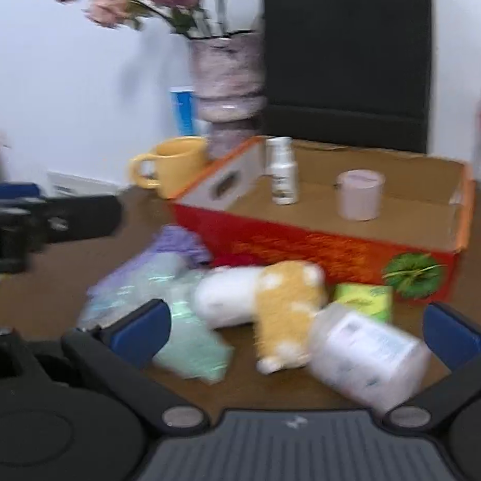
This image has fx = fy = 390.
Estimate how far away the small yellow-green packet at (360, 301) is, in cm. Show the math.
Actual span ≈ 5.5 cm
Edge pixels: (333, 299), (391, 304)
Span in pixels = √((391 - 333)² + (304 - 299)²) = 58 px
Distance from the camera = focal length · actual span / span in pixels = 390 · 5.5 / 58 = 37.0 cm
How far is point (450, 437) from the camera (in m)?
0.049
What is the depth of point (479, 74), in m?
0.538
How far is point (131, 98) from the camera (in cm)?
86.4
